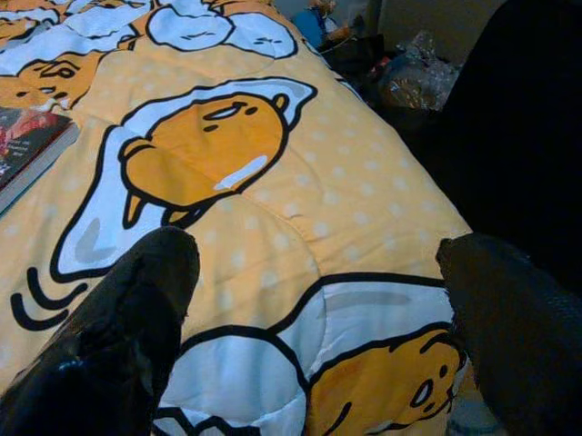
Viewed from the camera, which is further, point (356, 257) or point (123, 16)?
point (123, 16)

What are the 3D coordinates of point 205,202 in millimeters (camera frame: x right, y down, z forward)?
(-63, -9, 274)

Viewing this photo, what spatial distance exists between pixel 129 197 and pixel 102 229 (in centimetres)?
3.0

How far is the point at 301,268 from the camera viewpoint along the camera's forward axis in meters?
0.25

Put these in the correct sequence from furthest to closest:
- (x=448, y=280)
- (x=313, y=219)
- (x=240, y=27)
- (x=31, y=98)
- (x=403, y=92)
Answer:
(x=403, y=92)
(x=240, y=27)
(x=31, y=98)
(x=313, y=219)
(x=448, y=280)

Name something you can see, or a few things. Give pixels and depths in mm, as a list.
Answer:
- book (27,135): 310 mm

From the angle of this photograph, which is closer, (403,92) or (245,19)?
(245,19)

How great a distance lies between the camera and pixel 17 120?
32.8 cm

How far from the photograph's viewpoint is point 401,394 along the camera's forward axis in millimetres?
282

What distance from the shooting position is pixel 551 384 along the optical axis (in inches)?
2.48

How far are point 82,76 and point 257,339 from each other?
0.35m

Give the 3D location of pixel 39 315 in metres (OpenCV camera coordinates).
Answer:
(-0.156, 0.063, 0.229)

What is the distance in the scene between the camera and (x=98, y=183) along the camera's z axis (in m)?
0.28

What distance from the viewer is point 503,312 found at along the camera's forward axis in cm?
7.5

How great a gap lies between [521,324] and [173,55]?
437 millimetres

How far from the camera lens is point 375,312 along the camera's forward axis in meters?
0.26

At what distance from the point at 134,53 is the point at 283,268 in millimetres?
333

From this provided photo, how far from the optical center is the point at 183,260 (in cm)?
9.4
